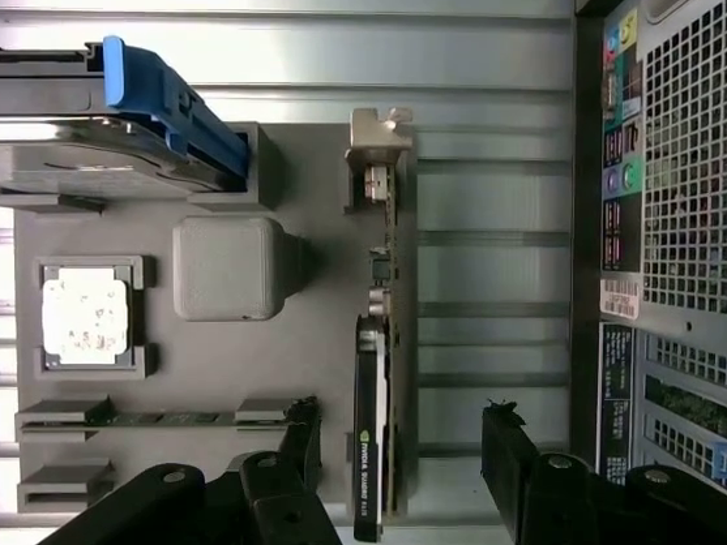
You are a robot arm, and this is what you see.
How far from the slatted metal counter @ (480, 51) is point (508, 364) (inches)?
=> Somewhere around 6.9 inches.
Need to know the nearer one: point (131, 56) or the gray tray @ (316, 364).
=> Looks like point (131, 56).
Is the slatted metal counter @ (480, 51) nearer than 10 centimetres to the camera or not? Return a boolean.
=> False
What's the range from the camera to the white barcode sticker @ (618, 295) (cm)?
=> Approximately 25.1 centimetres.
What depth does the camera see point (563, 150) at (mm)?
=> 280 millimetres.
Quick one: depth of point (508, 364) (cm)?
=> I'd estimate 28.6 centimetres.
